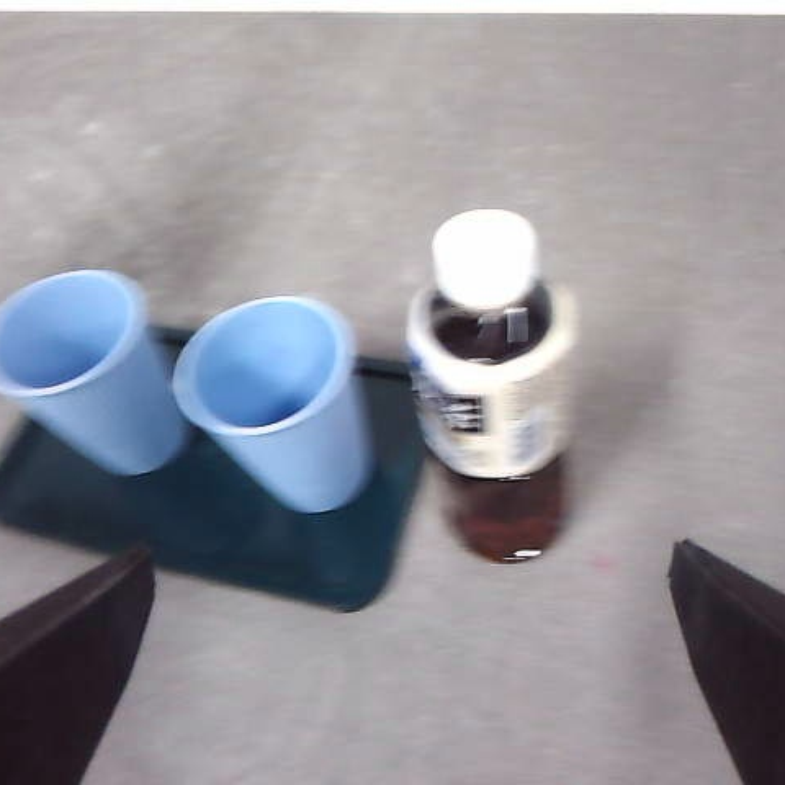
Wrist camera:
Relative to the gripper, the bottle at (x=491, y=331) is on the right.
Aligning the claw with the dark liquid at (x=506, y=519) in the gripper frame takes 4.4 cm to the right and 11.3 cm down.
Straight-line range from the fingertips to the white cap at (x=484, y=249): 14.8 cm.
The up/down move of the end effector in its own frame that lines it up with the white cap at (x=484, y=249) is 2.7 cm up.
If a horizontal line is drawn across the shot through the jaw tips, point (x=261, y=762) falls below it.
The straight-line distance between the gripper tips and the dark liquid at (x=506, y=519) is 23.5 cm.
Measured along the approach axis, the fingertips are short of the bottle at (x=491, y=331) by 14.3 cm.
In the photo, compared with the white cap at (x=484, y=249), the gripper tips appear lower.
